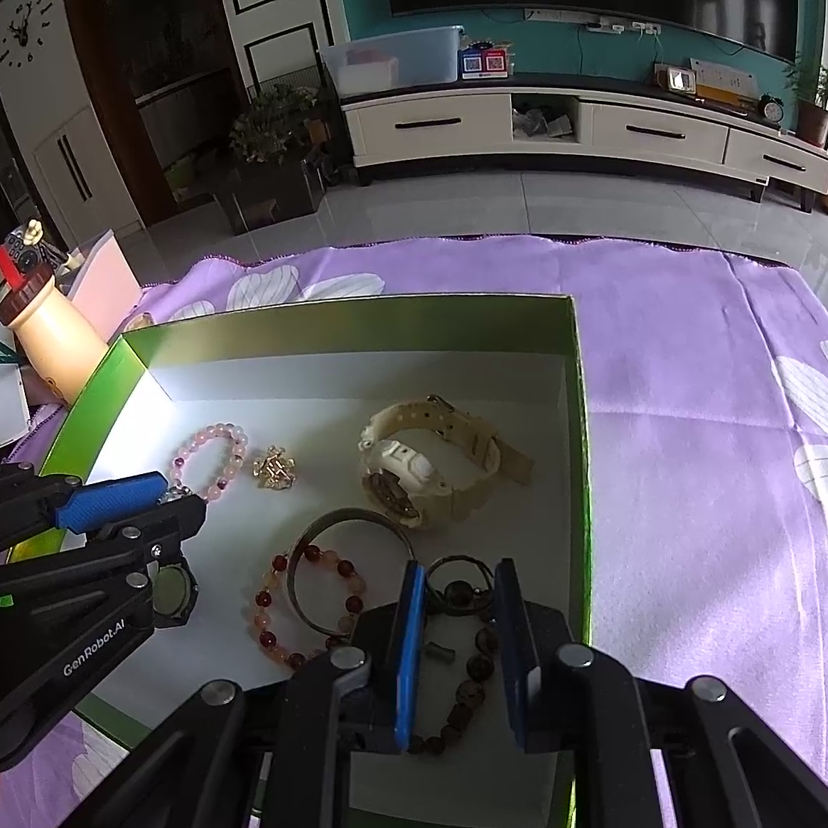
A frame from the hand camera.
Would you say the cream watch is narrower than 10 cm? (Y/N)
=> Y.
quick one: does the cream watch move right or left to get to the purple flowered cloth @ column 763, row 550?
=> Right.
